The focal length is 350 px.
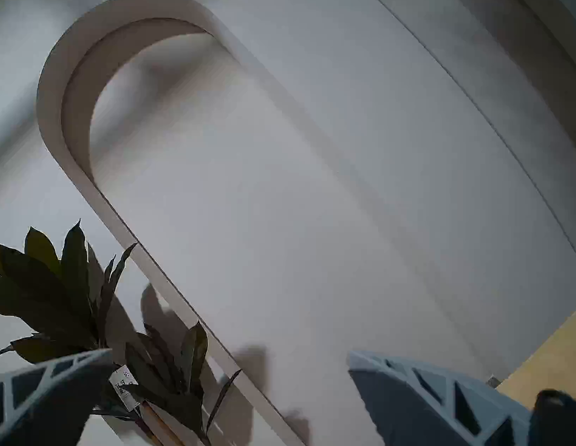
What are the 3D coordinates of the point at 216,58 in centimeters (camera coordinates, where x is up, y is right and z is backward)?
(68.4, -28.2, -140.6)

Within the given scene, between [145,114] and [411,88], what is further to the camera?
[145,114]

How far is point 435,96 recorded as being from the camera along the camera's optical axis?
49.14 inches

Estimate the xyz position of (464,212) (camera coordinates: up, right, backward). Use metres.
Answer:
(0.043, 0.616, -1.230)

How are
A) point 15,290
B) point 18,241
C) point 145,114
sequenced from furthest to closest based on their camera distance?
point 145,114 > point 18,241 > point 15,290

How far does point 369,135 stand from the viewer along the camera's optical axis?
1.227 metres

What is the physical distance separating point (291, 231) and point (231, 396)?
66.9 centimetres

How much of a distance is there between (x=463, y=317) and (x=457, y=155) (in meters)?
0.584

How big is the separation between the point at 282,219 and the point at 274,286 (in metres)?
0.272

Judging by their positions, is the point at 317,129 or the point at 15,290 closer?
the point at 15,290

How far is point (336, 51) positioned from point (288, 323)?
1030 mm

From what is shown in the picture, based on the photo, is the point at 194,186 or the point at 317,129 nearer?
the point at 317,129

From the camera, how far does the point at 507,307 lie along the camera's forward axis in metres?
1.222

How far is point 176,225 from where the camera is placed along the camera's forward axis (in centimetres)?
135.8

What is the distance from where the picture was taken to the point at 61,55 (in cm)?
123.5

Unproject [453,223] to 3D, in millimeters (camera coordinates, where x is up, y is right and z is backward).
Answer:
(5, 576, -1225)

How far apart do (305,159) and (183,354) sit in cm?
86.7

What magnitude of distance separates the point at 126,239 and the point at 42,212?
0.330 meters

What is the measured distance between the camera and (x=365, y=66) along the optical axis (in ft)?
4.071

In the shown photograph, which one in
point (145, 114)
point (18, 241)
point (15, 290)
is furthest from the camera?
point (145, 114)

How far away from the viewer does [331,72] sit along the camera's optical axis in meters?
1.233

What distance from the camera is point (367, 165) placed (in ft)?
4.004

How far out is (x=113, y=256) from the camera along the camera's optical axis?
1.138 m
